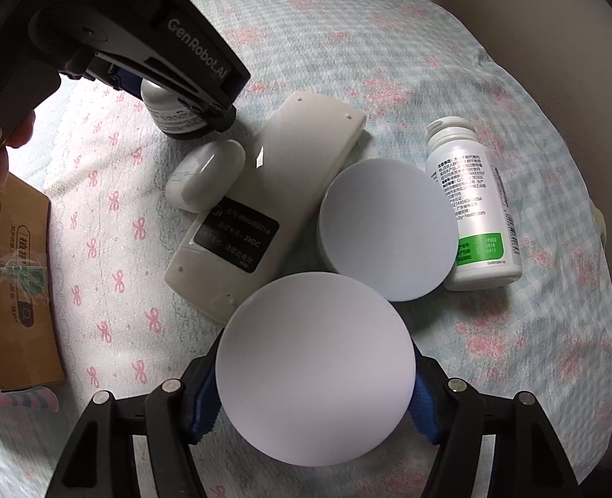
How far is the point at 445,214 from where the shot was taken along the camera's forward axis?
0.428 feet

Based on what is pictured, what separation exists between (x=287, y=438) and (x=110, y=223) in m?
0.174

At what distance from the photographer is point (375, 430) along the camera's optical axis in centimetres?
7.5

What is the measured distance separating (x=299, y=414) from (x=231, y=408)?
24 mm

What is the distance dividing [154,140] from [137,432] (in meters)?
0.191

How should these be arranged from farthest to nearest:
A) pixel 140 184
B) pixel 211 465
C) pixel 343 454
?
pixel 140 184
pixel 211 465
pixel 343 454

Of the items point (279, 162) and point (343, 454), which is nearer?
point (343, 454)

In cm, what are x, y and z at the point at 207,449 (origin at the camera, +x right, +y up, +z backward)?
(-6.3, -12.3, -11.8)

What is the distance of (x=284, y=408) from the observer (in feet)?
0.256

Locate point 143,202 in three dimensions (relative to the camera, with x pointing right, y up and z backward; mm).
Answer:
(-112, 33, -153)

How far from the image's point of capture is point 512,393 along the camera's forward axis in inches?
5.32

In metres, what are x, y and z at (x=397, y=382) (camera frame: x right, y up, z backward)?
(0.033, -0.048, -0.082)

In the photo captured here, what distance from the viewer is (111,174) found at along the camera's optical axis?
0.157 meters

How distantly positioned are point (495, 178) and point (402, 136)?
78mm

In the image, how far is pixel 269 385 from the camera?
0.081 meters

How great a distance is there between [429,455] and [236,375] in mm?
151

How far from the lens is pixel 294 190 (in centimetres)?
14.8

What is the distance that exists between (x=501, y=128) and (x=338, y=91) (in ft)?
0.597

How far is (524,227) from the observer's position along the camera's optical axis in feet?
0.566

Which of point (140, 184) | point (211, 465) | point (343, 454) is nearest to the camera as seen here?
point (343, 454)

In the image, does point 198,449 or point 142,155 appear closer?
point 198,449

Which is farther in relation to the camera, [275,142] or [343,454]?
[275,142]

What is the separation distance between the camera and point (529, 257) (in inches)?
6.49
